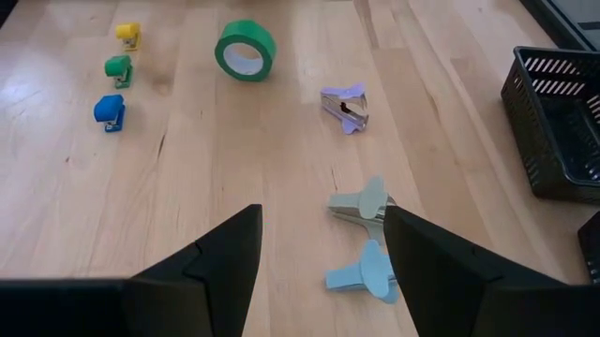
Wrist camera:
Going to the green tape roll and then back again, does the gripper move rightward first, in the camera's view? No
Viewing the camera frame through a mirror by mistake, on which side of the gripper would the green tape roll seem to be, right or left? Right
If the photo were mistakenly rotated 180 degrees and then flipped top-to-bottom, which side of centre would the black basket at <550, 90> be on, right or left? Left
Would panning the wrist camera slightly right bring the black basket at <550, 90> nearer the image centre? Yes
